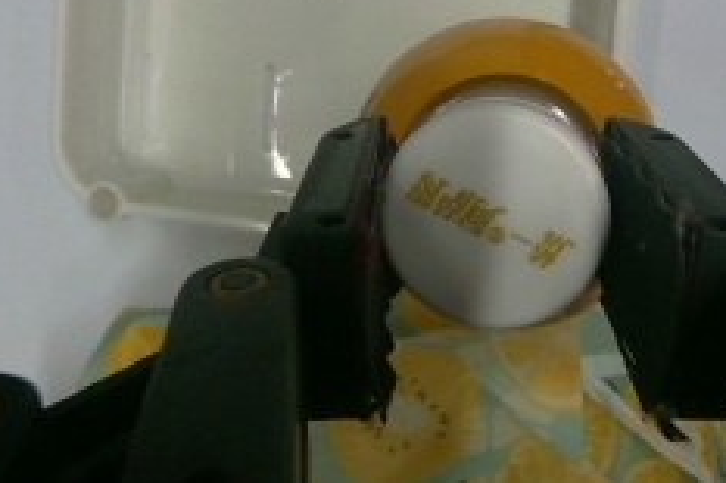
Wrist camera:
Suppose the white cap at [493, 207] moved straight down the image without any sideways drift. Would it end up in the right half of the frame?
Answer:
yes
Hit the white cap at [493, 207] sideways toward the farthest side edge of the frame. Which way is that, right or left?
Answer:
left
